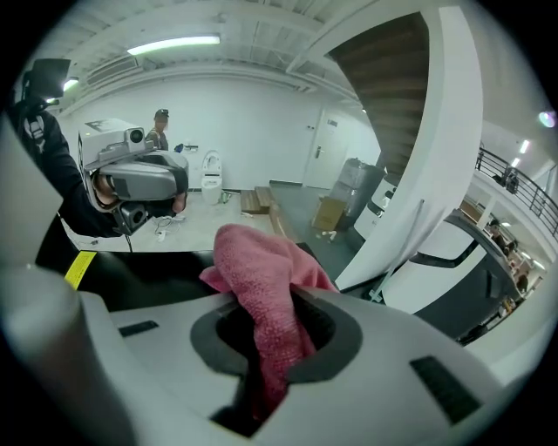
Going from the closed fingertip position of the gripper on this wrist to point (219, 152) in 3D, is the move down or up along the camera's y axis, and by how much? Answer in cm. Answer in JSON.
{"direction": "up", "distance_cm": 153.9}

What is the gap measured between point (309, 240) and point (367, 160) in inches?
143.03

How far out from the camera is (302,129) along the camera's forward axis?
2655 millimetres

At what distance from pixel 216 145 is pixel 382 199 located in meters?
3.067

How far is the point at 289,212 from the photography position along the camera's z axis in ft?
7.246

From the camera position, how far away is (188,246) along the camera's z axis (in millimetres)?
1598

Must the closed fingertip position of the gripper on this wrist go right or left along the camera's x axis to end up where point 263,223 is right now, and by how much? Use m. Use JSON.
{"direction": "left", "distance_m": 0.230}

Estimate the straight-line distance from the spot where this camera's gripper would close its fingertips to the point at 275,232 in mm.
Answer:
2015

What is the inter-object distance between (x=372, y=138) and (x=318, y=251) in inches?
153.94

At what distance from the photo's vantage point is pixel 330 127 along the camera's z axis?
8.956 ft

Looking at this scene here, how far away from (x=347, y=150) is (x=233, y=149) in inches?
117.55

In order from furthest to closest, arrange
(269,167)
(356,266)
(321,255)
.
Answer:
(269,167)
(321,255)
(356,266)

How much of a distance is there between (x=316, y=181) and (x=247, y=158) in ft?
6.369

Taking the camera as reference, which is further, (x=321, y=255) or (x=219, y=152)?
(x=219, y=152)

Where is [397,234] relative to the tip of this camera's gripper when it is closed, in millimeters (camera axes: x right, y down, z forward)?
(799, 40, 581)

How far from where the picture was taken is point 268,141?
266.8 centimetres

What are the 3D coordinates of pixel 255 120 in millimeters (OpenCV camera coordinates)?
(-460, -2096, 2342)

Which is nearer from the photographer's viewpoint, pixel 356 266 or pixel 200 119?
pixel 356 266

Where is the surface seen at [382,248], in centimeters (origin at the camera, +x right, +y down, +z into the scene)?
(70.6, 18.8, 73.5)

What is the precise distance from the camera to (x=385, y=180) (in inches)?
48.07

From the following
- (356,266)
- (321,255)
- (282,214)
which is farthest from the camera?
(282,214)

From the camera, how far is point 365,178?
5.386 ft

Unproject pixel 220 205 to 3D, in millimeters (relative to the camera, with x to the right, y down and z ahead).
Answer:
(-1171, -321, 2573)

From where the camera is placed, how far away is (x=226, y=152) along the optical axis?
2.563m

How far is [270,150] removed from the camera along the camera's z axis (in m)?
2.789

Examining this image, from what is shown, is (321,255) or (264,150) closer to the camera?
(321,255)

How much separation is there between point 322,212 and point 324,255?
2.046 ft
